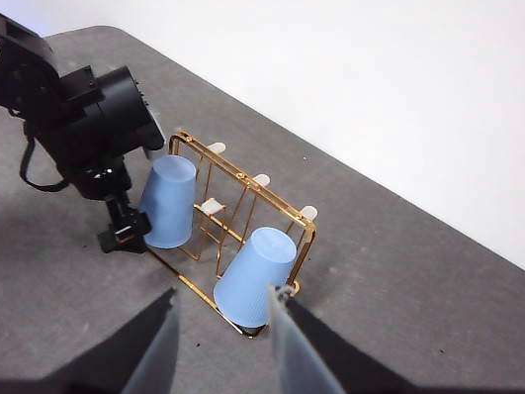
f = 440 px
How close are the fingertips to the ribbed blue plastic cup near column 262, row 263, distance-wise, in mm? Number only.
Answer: 362
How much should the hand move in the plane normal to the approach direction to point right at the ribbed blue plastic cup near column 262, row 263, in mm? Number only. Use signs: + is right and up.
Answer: 34, -159
